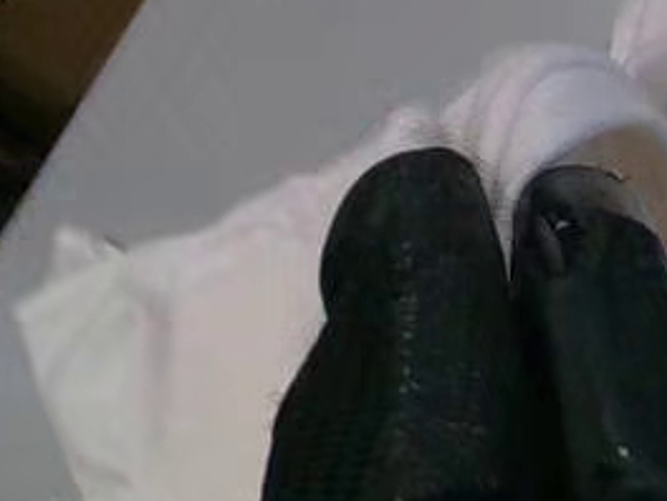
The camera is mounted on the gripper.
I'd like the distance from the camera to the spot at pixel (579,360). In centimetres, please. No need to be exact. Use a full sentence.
Relative to the camera, the spot at pixel (579,360) sits at a depth of 7 centimetres.
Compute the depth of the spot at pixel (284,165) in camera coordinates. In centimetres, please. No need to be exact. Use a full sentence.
Looking through the camera, the spot at pixel (284,165) is about 45 centimetres away.
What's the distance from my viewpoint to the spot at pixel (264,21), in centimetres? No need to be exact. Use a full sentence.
The camera is separated from the spot at pixel (264,21) by 52 centimetres.
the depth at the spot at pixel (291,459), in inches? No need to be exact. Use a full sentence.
The depth of the spot at pixel (291,459) is 3 inches.
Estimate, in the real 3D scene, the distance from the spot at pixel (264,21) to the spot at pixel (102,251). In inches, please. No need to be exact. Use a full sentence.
The real-world distance between the spot at pixel (264,21) and the spot at pixel (102,251) is approximately 6 inches.
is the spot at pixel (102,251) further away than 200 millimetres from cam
Yes.
